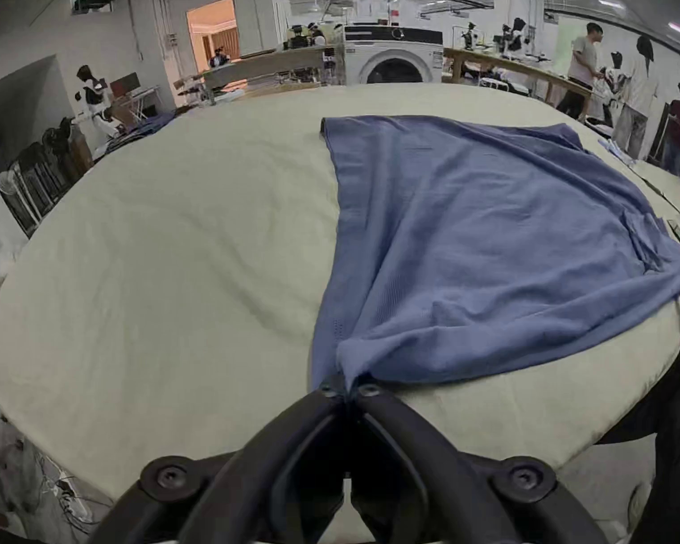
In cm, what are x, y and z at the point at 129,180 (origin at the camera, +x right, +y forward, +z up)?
(-43.5, 38.2, 18.3)

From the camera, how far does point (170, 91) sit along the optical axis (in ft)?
11.91

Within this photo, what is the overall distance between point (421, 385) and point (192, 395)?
0.15 meters

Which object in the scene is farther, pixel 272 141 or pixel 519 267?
pixel 272 141

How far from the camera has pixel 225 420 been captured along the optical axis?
0.13m

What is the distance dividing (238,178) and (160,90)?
608.5cm

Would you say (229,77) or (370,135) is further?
(229,77)

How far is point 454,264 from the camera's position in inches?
8.01

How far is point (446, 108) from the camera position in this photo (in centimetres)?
52.3

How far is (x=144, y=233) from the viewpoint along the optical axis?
10.04 inches

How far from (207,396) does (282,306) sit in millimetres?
84

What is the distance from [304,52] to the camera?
1.03 m

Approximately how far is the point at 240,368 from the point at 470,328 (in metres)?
0.16

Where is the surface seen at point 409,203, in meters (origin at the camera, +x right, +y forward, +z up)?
(0.071, 0.247, 0.070)

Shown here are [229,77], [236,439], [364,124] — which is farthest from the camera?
[229,77]

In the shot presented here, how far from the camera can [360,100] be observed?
1.911 feet

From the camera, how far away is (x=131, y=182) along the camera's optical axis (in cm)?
37.3

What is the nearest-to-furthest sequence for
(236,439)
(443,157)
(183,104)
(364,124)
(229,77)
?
(236,439) → (443,157) → (364,124) → (229,77) → (183,104)

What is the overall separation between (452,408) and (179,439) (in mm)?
179

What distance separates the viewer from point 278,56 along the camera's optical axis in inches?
40.19

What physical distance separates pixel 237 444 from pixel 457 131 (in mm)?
487

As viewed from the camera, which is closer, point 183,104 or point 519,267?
point 519,267

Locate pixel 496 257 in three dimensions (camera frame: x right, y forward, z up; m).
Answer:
(0.146, 0.209, 0.013)
